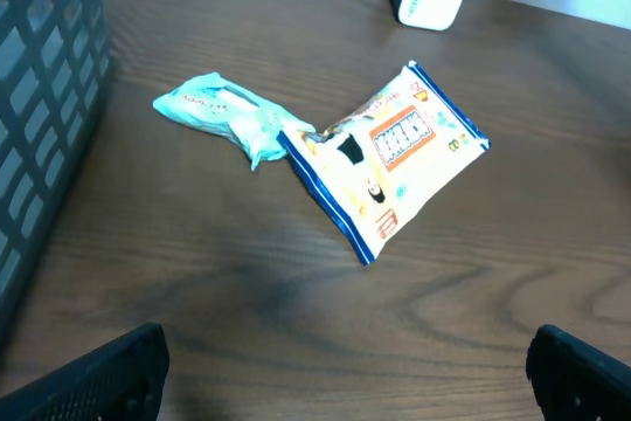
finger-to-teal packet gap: 29.6 centimeters
